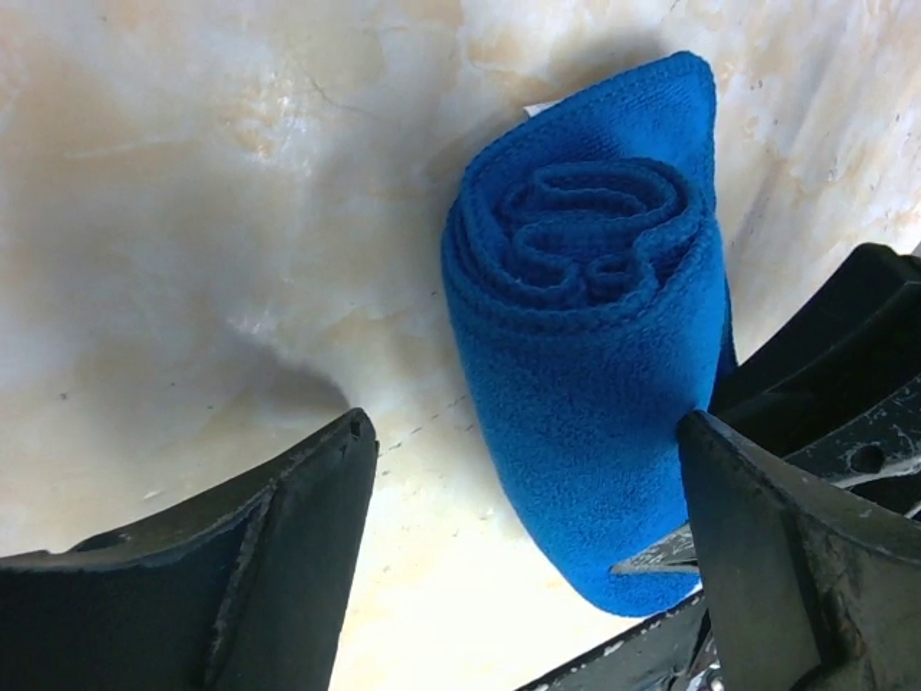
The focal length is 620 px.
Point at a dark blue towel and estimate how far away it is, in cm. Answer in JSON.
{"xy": [584, 281], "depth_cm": 13.4}
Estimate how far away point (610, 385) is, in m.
0.139
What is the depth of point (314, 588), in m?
0.107
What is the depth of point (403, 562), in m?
0.192
